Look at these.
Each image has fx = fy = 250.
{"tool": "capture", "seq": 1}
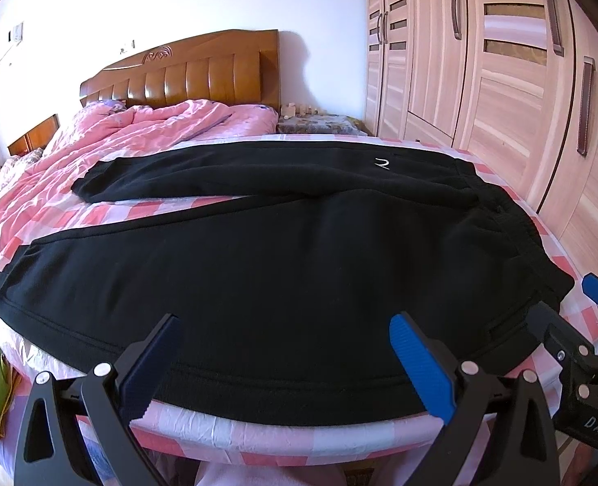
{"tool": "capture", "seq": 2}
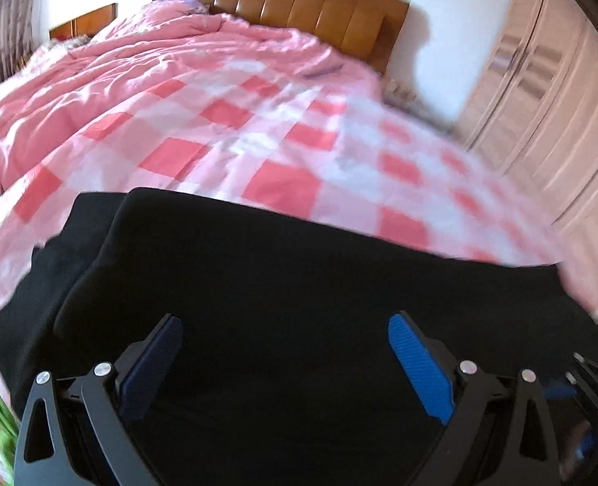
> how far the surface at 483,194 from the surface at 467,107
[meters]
1.481m.
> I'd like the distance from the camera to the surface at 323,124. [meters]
0.307m.
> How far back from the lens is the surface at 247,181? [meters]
0.207m.
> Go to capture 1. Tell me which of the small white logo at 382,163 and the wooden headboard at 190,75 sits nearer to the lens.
The small white logo.
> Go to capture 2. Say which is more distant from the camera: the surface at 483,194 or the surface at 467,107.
The surface at 467,107.
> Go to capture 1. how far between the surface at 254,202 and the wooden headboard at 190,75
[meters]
1.647m.
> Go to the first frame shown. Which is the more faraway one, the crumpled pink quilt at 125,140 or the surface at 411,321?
The crumpled pink quilt at 125,140.
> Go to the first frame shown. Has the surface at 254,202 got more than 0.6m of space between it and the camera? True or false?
False.
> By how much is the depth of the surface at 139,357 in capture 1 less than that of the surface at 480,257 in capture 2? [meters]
0.159m.
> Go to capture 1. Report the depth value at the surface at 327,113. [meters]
1.692m.
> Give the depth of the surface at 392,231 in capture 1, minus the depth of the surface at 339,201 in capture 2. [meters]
0.041m.
